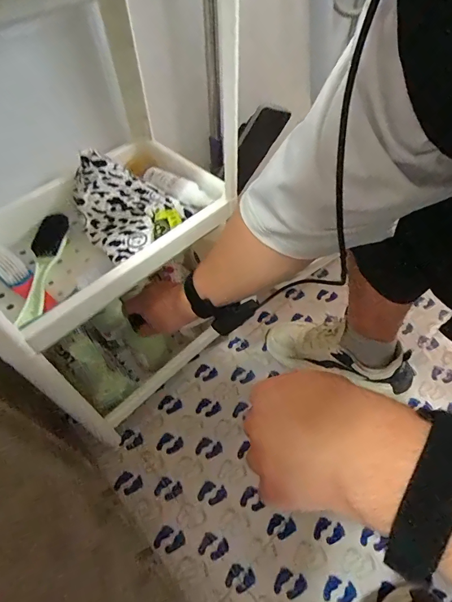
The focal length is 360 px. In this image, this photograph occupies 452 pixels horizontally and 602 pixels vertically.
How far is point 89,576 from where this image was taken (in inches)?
22.33

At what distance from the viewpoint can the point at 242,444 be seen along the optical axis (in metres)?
0.694

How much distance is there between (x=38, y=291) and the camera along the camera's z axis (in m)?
0.462

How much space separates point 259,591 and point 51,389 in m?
0.451

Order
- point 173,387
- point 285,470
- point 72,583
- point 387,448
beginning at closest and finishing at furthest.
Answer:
point 387,448 < point 285,470 < point 72,583 < point 173,387

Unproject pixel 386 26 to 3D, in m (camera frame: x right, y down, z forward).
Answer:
(0.102, -0.175, 0.229)

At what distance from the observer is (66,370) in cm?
59.6

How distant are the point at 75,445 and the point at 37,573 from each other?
0.189m

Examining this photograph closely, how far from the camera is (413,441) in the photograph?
172 millimetres

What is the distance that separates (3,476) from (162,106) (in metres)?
0.688

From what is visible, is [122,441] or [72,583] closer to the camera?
[72,583]

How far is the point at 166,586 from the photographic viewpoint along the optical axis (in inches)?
22.10

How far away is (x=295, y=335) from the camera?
0.764m

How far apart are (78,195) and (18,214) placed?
0.087 meters

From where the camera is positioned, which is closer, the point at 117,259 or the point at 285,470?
the point at 285,470

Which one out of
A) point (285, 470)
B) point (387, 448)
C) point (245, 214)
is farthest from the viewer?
point (245, 214)

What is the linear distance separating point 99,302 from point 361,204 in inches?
12.01

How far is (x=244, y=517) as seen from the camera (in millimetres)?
623

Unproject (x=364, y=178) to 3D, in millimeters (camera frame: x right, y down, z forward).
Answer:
(108, -95, 279)

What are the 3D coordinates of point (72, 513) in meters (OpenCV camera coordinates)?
(-0.265, 0.367, 0.622)

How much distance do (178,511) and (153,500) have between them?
1.98 inches

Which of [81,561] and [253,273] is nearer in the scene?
[253,273]

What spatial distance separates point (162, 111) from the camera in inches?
24.89
